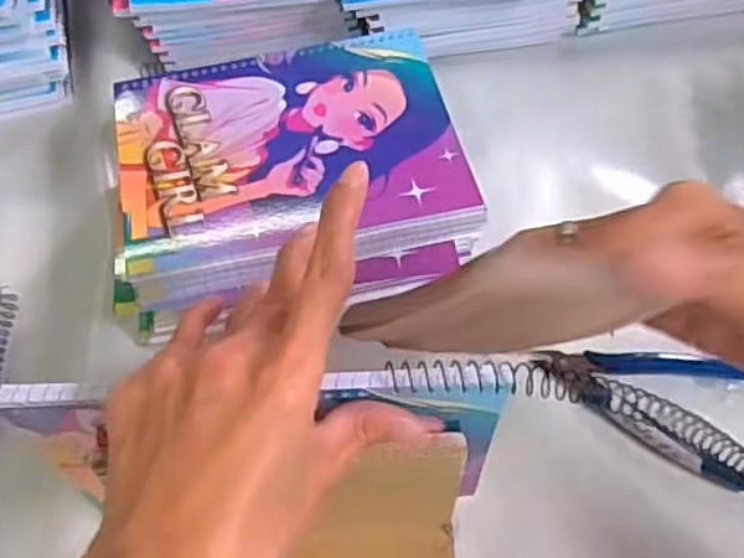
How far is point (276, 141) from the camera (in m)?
0.44
